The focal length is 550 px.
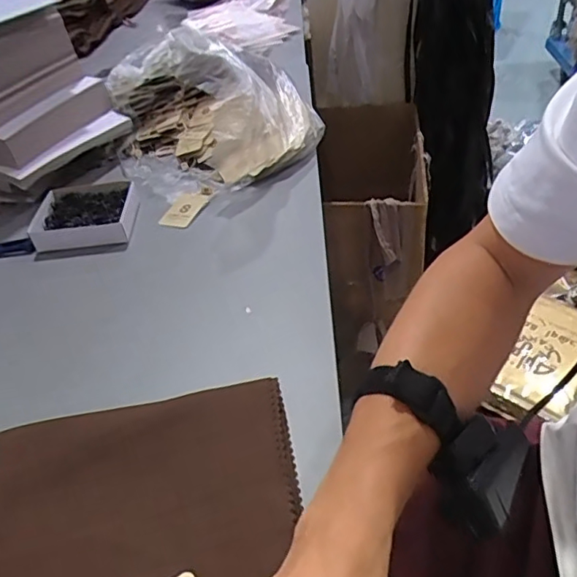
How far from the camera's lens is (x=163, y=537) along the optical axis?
0.34 metres

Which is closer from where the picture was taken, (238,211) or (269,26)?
(238,211)

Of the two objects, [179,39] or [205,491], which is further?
[179,39]

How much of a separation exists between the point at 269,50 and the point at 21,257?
0.73 meters

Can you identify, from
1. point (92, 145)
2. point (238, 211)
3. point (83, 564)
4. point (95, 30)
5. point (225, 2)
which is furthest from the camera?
point (225, 2)

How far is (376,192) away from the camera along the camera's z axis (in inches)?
56.37

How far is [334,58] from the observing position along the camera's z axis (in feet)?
3.84

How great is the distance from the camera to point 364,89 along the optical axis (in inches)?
48.56

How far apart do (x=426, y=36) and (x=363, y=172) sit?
1.128ft

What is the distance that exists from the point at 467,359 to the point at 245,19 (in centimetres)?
121.4

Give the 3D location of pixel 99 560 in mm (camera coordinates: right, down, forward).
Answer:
(-115, 165, 331)

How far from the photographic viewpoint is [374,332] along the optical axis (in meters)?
1.07

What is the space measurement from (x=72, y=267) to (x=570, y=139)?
48.9 cm

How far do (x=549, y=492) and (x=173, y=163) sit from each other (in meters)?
0.59

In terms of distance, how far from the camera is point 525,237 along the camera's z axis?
0.34m

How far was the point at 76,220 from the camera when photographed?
2.098ft

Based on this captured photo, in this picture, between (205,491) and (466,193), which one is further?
(466,193)

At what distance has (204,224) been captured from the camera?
631 millimetres

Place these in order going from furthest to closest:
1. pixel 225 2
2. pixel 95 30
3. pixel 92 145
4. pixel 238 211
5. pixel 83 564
pixel 225 2
pixel 95 30
pixel 92 145
pixel 238 211
pixel 83 564

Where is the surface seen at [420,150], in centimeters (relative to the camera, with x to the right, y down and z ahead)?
(26.3, -27.5, 109.0)

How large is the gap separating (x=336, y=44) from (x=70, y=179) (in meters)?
0.70

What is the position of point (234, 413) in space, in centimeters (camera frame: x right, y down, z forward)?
(-3.9, 9.0, 39.4)

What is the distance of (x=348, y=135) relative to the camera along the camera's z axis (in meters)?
1.25
